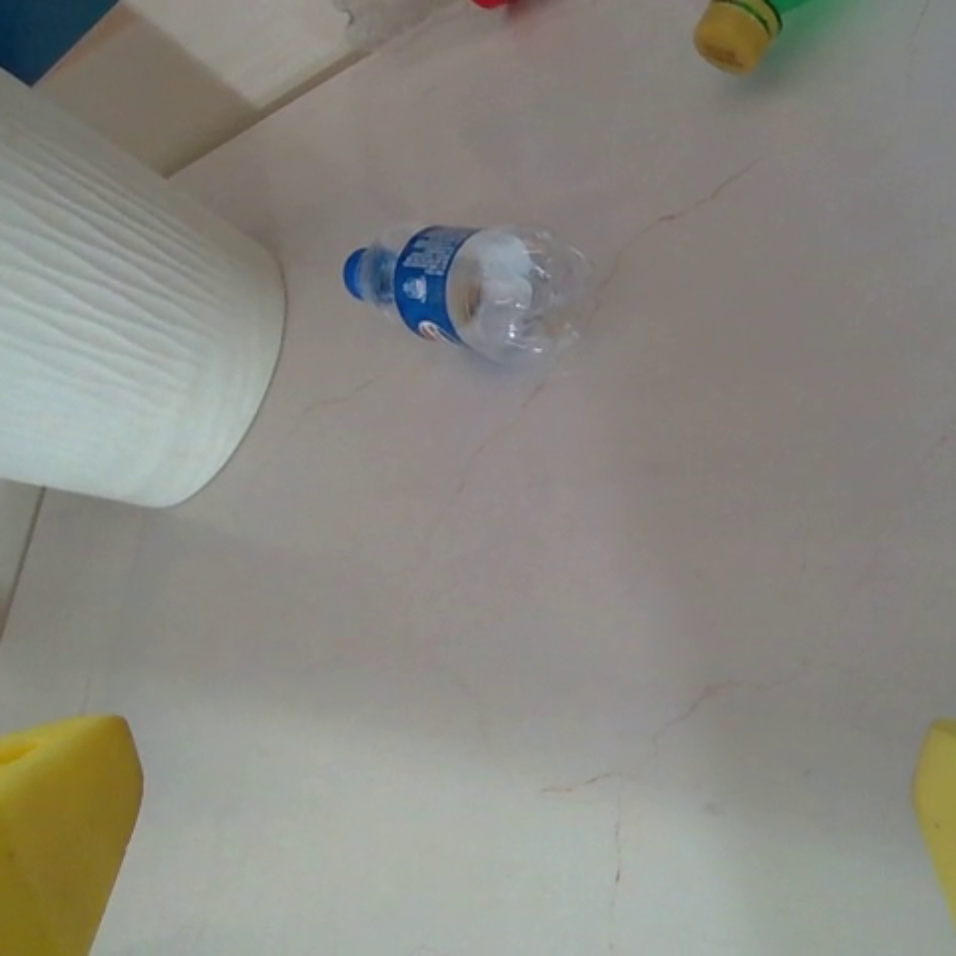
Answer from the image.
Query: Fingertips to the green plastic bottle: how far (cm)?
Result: 32.3 cm
